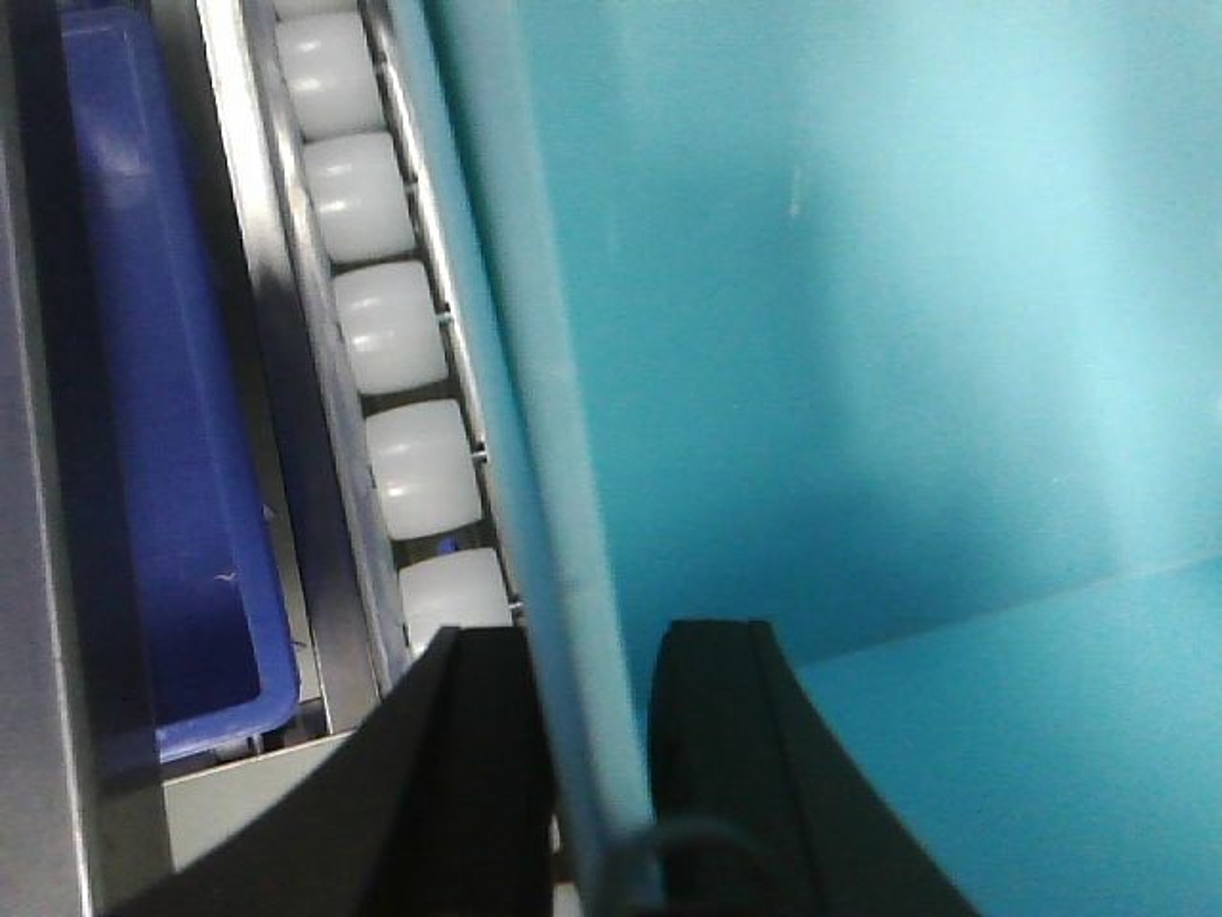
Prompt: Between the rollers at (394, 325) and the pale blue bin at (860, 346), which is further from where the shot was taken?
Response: The rollers, I'd say.

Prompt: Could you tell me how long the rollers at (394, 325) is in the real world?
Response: Roughly 1.4 inches at its longest.

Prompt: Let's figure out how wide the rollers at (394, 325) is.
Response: I'd say 0.9 inches.

